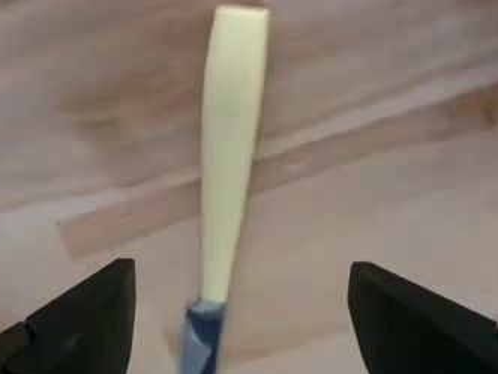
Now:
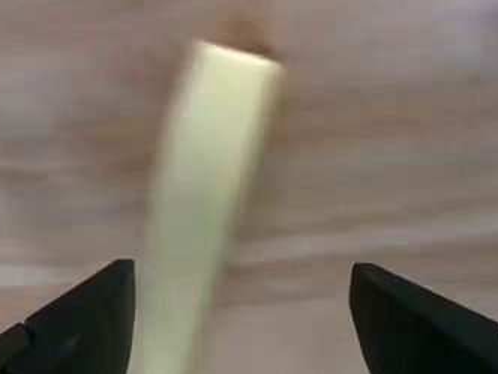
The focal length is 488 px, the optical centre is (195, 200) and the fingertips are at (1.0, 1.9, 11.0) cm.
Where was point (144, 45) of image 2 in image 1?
[175, 15]
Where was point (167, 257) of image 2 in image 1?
[214, 164]
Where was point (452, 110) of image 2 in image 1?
[382, 24]
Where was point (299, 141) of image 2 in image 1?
[289, 63]
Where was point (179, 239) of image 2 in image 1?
[221, 149]
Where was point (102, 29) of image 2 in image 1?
[145, 8]
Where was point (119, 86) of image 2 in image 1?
[161, 46]
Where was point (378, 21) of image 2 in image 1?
out of view
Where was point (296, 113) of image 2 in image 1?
[285, 43]
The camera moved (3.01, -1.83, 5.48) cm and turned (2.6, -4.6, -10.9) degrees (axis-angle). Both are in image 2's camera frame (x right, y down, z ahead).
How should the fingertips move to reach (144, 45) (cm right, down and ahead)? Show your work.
In image 1: (175, 15)
Lens distortion: small
Corrected for the turn = (175, 15) rotated by (-2.6, 4.6, 10.9) degrees = (247, 43)
Disparity in x = 247 - 144 = 103 px
Pixels from centre = 247 - 195 = 52 px
Depth = (focal length · move right - pixels from centre · move ahead) / disparity = (488 · 3.01 - 52 · 5.48) / 103 = (1468.88 - 284.96) / 103 = 1183.92 / 103 = 11.5 cm
Right of the camera = (x - centre x) · depth / focal length = (144 - 195) · 11.5 / 488 = -1.2 cm
Down from the camera = (y - centre y) · depth / focal length = (45 - 200) · 11.5 / 488 = -3.7 cm
From the fingertips = (right, down, depth) - fingertips = (-1.2, -3.7, 11.5) - (1.0, 1.9, 11.0) = (-2.2, -5.6, 0.5) cm
Between the fingers? no
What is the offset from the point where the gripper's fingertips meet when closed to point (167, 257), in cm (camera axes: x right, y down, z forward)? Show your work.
In image 1: (214, 164)
Lens distortion: small
Corrected for the turn = (214, 164) rotated by (-2.6, 4.6, 10.9) degrees = (258, 194)
Disparity in x = 258 - 167 = 91 px
Pixels from centre = 258 - 195 = 63 px
Depth = (focal length · move right - pixels from centre · move ahead) / disparity = (488 · 3.01 - 63 · 5.48) / 91 = (1468.88 - 345.24) / 91 = 1123.64 / 91 = 12.3 cm
Right of the camera = (x - centre x) · depth / focal length = (167 - 195) · 12.3 / 488 = -0.7 cm
Down from the camera = (y - centre y) · depth / focal length = (257 - 200) · 12.3 / 488 = 1.4 cm
From the fingertips = (right, down, depth) - fingertips = (-0.7, 1.4, 12.3) - (1.0, 1.9, 11.0) = (-1.7, -0.5, 1.3) cm
Between the fingers? maybe
